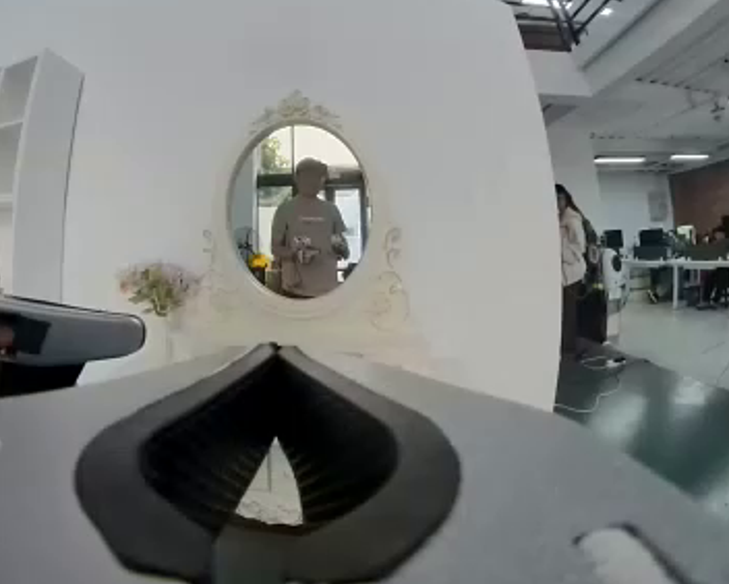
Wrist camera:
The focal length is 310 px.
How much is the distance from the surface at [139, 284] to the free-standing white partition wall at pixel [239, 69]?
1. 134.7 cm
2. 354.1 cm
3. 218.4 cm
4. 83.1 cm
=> 4
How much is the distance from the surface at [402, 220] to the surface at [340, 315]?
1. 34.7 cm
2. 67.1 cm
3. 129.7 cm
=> 1
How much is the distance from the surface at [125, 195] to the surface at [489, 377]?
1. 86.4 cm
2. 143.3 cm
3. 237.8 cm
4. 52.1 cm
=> 2
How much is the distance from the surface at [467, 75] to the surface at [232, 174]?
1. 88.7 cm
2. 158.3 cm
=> 1
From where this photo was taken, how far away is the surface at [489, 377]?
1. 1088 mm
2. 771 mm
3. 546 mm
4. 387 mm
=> 1
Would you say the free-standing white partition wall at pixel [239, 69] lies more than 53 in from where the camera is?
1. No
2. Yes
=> 1
